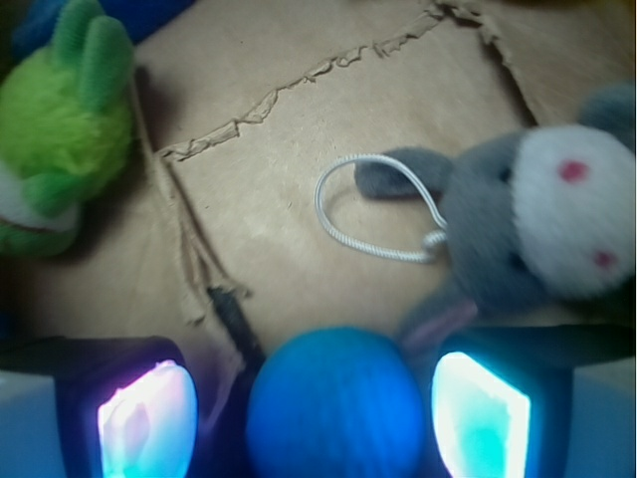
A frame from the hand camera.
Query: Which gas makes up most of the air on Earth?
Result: Nitrogen
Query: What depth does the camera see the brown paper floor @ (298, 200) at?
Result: Estimated at 10.0 cm.
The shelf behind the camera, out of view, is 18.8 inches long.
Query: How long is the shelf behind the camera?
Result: 18.8 inches
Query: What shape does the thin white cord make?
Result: The cord makes a rounded loop.
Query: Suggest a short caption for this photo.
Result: Plush toys on torn cardboard
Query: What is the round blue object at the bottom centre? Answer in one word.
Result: Ball
